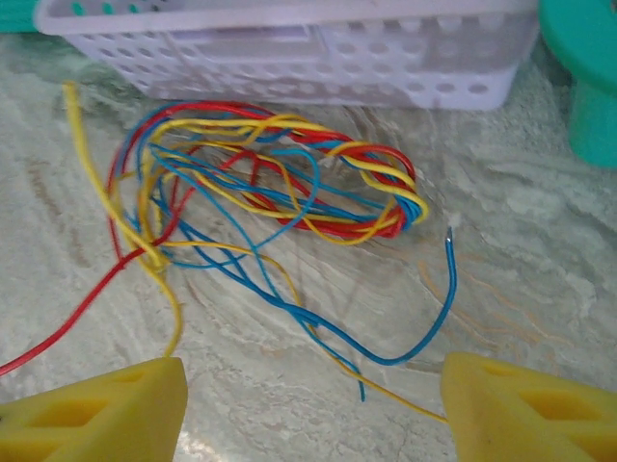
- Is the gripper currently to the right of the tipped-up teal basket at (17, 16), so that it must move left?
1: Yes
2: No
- 1
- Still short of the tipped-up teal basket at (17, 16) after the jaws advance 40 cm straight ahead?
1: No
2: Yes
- 1
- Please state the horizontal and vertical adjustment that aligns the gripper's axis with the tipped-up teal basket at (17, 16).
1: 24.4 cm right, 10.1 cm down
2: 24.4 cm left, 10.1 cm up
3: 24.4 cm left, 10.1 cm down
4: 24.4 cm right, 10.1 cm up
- 2
